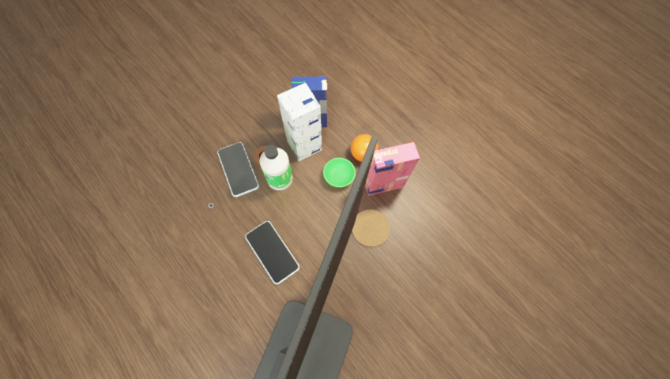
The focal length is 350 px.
The distance from the camera to the box @ (x=301, y=121) is thirty-one inches.
The image puts the bottle @ (x=276, y=167) at a depth of thirty-two inches.
The camera is separated from the point at (x=527, y=264) by thirty-four inches.
The coaster @ (x=370, y=228) appears at a camera distance of thirty-five inches.
Between the point at (x=602, y=197) and the point at (x=116, y=342), the one more in the foreground is the point at (x=116, y=342).
